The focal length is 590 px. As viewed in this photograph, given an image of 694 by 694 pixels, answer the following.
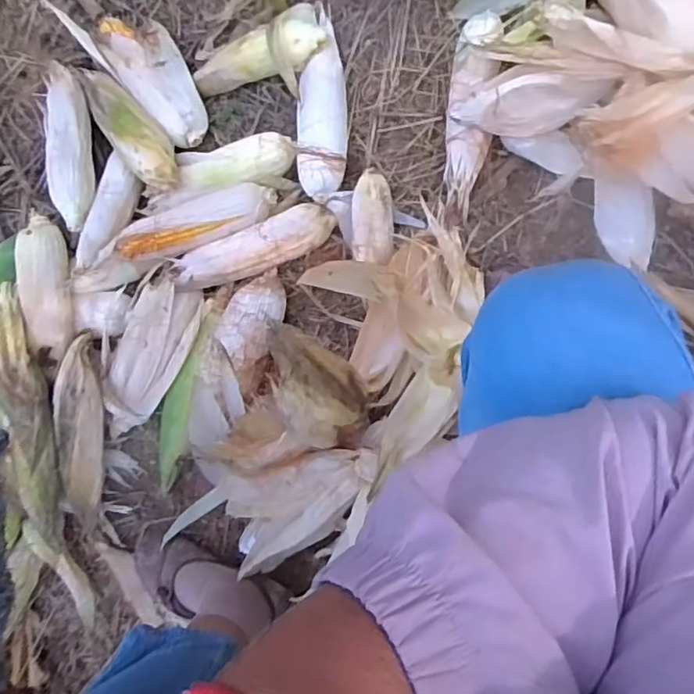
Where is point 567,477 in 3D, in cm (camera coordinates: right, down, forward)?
(7.5, 4.5, 20.0)

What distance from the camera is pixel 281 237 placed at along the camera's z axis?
2.575 ft

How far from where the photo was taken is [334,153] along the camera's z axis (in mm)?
788

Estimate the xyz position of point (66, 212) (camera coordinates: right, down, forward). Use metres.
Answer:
(-0.380, -0.181, 0.794)

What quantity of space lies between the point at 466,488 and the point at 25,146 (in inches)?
38.70

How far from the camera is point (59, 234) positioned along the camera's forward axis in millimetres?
823

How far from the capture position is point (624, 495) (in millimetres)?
192

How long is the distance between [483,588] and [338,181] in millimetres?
698

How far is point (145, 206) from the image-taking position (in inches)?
33.69

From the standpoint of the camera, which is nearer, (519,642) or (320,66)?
(519,642)

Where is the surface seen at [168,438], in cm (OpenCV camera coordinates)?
(-25.3, 13.0, 83.1)

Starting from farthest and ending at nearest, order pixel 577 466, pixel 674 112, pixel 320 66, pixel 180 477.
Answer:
pixel 180 477 > pixel 320 66 > pixel 674 112 > pixel 577 466

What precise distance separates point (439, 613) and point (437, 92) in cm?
76.9

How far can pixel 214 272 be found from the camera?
785 millimetres

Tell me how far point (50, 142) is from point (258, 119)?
29.0cm

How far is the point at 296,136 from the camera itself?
808 millimetres

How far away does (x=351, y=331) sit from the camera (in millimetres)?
823

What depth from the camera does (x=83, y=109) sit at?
2.760ft

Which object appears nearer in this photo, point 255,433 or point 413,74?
point 255,433

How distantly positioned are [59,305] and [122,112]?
278 mm

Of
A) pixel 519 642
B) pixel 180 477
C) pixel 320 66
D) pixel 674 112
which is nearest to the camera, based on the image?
pixel 519 642

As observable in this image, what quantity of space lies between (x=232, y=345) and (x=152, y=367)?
129 mm

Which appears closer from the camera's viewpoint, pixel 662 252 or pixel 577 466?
pixel 577 466
